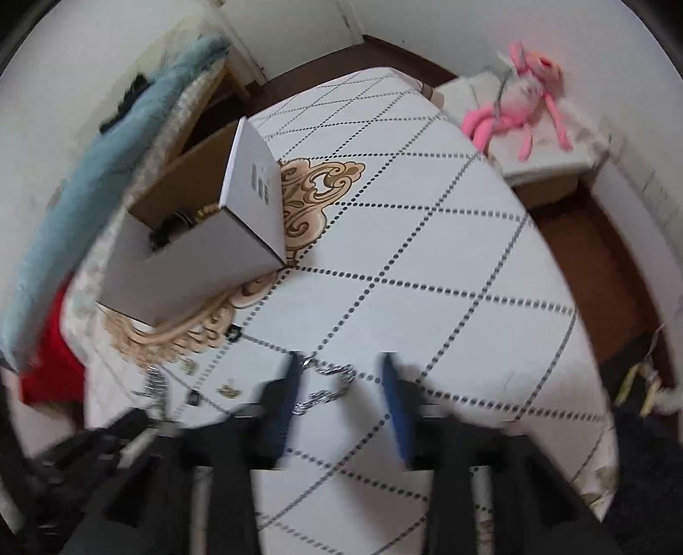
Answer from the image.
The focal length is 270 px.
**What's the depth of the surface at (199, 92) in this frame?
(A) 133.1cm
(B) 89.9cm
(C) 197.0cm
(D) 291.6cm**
(B)

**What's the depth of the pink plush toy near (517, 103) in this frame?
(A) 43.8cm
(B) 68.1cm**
(A)

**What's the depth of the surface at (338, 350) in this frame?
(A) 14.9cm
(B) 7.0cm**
(A)

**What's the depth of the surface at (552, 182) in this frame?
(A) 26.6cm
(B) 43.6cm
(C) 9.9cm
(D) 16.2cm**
(B)

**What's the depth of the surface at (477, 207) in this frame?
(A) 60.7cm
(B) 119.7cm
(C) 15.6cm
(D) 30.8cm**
(C)

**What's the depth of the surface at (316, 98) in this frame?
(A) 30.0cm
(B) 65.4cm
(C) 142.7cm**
(A)

